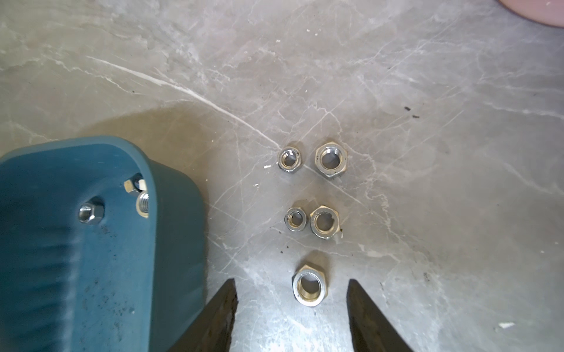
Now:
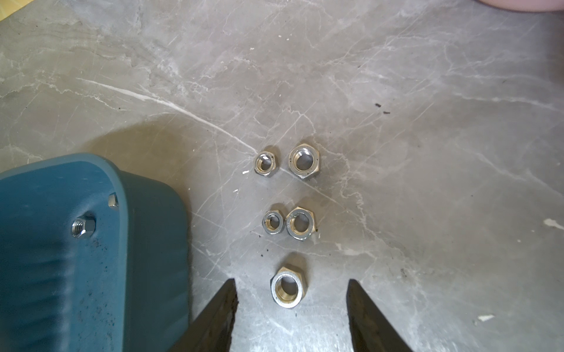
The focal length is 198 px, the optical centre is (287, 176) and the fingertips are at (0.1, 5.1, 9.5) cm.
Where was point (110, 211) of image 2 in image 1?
[122, 198]
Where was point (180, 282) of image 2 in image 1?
[197, 275]
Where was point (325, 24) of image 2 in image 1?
[355, 22]
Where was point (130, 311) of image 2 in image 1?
[156, 303]
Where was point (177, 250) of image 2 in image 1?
[195, 242]
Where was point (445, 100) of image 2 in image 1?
[476, 108]
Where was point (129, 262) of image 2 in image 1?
[156, 253]
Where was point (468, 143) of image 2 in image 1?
[497, 152]
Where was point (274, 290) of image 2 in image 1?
[296, 288]
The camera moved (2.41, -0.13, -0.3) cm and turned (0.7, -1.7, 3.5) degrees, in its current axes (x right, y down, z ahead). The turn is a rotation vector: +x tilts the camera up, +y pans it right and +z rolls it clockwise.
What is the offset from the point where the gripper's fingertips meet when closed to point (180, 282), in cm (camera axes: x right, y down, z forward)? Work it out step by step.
In image 1: (197, 275)
Lens distortion: small
With the camera's turn undone = (197, 275) rotated by (-0.7, 1.7, -3.5) degrees = (210, 282)
Shift in x = 210 − 180 = 30 px
Pixels from centre = 210 − 287 = -77 px
Depth = (focal length × move right − pixels from centre × move ahead) ÷ shift = (198 × 2.41 − (-77) × (-0.3)) ÷ 30 = (477.18 − 23.1) ÷ 30 = 454.08 ÷ 30 = 15.1 cm
Right of the camera ≈ -8.2 cm
Down from the camera ≈ 7.5 cm
Offset = (right, down, depth) − fingertips = (-8.2, 7.5, 15.1) − (0.1, 5.1, 9.5) = (-8.3, 2.4, 5.6) cm
If I closed now, would that point be between the fingertips? no
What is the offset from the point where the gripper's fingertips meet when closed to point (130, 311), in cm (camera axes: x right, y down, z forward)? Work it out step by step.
In image 1: (156, 303)
Lens distortion: small
With the camera's turn undone = (156, 303) rotated by (-0.7, 1.7, -3.5) degrees = (171, 312)
Shift in x = 171 − 130 = 41 px
Pixels from centre = 171 − 287 = -116 px
Depth = (focal length × move right − pixels from centre × move ahead) ÷ shift = (198 × 2.41 − (-116) × (-0.3)) ÷ 41 = (477.18 − 34.8) ÷ 41 = 442.38 ÷ 41 = 10.8 cm
Right of the camera ≈ -8.6 cm
Down from the camera ≈ 6.9 cm
Offset = (right, down, depth) − fingertips = (-8.6, 6.9, 10.8) − (0.1, 5.1, 9.5) = (-8.7, 1.8, 1.3) cm
If I closed now, would that point be between the fingertips? no
